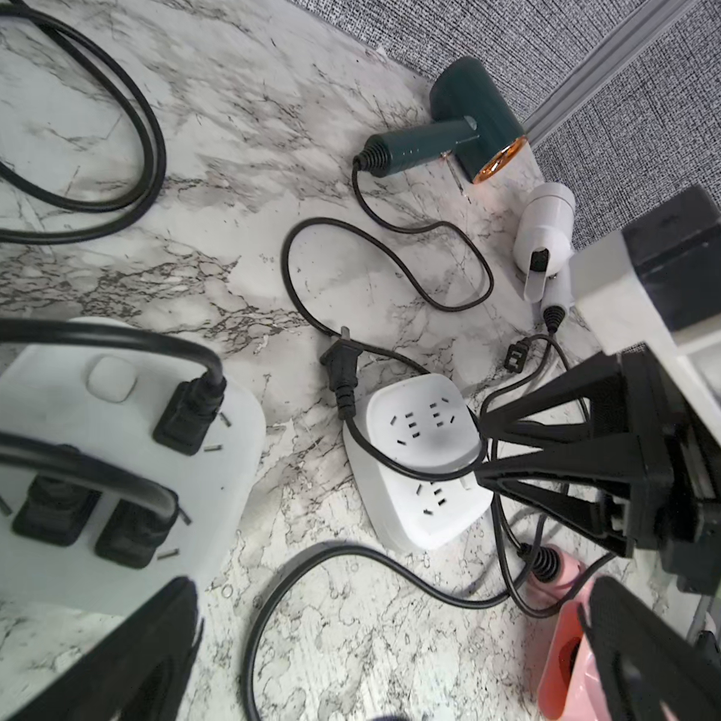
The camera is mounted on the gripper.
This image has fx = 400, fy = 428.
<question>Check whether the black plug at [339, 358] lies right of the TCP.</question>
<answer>no</answer>
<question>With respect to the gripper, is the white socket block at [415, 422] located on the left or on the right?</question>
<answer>right</answer>
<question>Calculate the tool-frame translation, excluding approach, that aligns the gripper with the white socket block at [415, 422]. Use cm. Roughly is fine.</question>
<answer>right: 2 / down: 6</answer>
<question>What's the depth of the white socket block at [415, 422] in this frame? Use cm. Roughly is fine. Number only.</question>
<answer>26</answer>
